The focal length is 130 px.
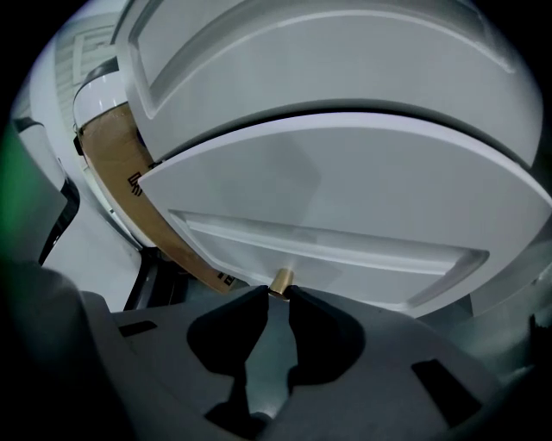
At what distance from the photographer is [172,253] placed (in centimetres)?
29.1

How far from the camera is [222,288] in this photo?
1.617ft

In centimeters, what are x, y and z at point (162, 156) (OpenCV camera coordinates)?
(-14.3, -8.5, 12.2)

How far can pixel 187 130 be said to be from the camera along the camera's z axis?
0.101 metres

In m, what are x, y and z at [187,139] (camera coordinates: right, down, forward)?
(-0.090, -0.085, 0.104)

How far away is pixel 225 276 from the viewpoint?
1.581ft

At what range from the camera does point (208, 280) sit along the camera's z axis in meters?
0.420

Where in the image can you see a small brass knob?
(281, 279)

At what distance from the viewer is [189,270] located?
13.64 inches

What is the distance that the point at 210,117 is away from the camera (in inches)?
3.38

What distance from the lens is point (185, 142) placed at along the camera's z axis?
10.6 cm

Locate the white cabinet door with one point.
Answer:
(344, 197)
